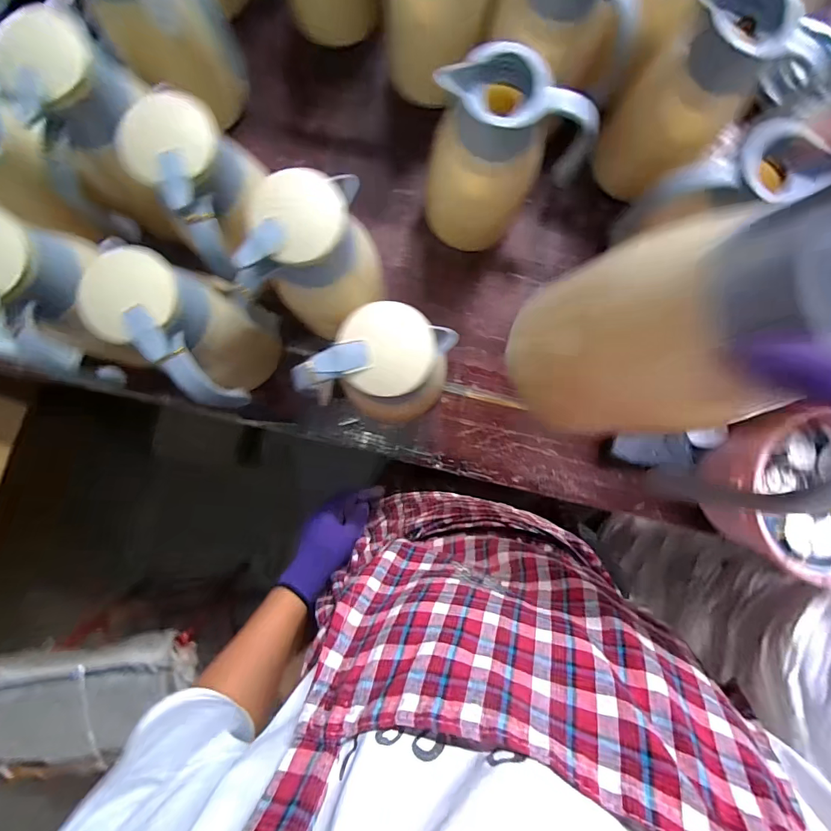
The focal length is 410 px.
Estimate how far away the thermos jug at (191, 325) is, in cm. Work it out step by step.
Edges: (83, 270), (268, 379)
Physical size: about 25.8 cm
Apparent size = sqrt((268 - 83)^2 + (379 - 270)^2) = 215 px
Depth = focal length * physical size / apparent size = 410 * 25.8 / 215 = 49.2 cm
